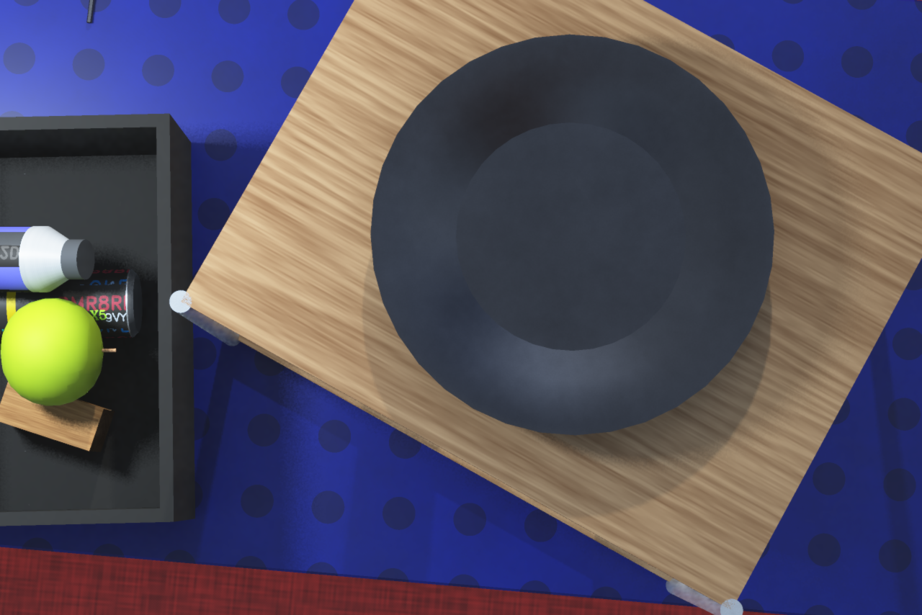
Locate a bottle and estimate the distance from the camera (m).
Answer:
(41, 258), 1.408 m

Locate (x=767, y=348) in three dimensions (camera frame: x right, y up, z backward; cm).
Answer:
(19.6, -2.6, -121.8)

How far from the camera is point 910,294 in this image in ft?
4.991

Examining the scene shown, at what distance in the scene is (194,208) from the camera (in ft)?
4.996

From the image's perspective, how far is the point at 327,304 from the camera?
1218 millimetres

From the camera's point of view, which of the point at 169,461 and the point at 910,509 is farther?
the point at 910,509

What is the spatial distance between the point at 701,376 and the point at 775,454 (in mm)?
72

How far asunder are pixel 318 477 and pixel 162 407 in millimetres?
168

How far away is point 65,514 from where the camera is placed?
4.529ft

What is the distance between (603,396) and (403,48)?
259mm

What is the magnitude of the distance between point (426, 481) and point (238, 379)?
169 mm

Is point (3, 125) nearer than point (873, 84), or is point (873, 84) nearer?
point (3, 125)

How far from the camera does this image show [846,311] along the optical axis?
1221 mm

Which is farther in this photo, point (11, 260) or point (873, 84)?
point (873, 84)

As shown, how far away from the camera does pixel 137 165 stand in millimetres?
1522

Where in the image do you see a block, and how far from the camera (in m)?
(58, 420), 1.454 m

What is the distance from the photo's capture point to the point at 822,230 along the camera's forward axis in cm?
122.5

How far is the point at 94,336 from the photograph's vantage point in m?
1.416

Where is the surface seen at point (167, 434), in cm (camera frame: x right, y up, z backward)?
(-21.3, -9.2, -138.6)
